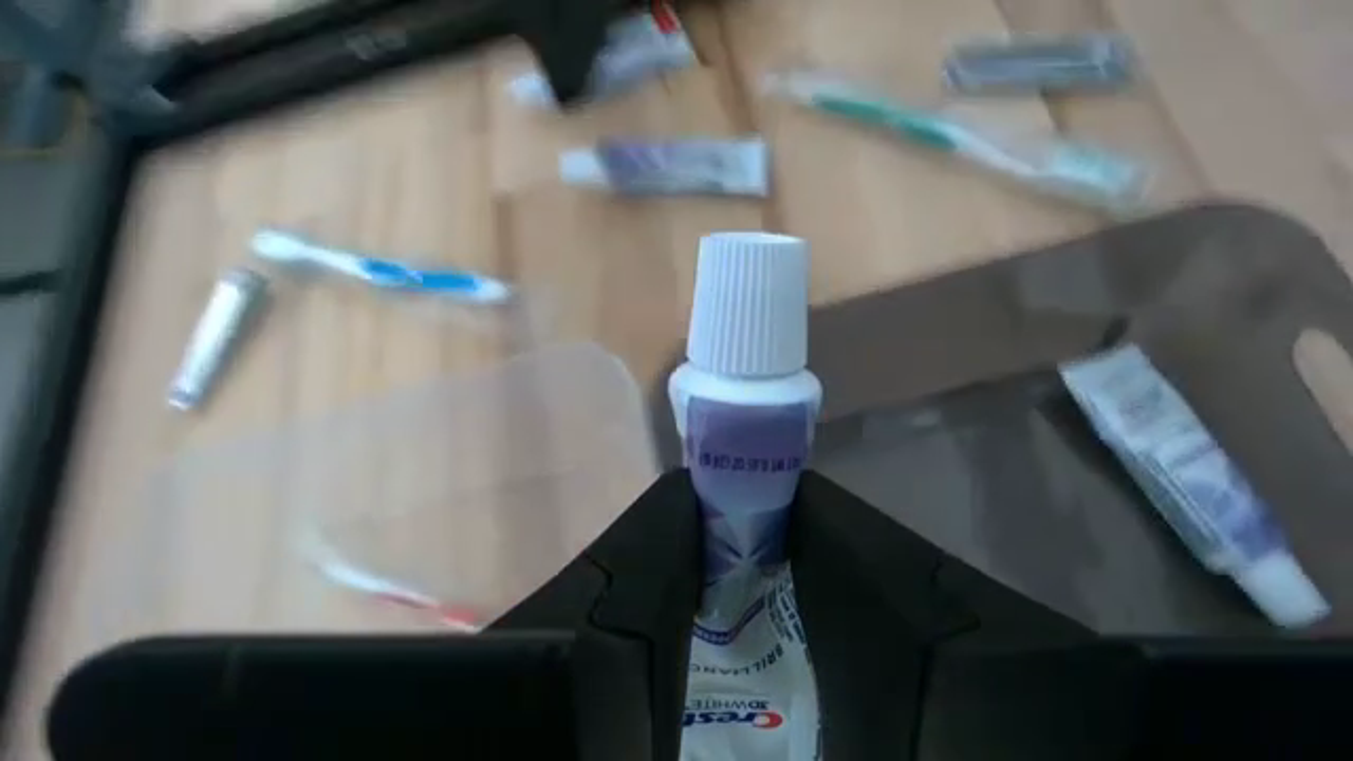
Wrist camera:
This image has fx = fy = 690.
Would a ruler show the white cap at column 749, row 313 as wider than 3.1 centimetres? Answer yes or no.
No.
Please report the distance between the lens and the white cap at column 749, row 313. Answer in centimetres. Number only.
8.7
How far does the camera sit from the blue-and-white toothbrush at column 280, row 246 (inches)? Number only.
14.6
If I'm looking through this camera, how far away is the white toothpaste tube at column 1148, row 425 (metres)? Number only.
0.231
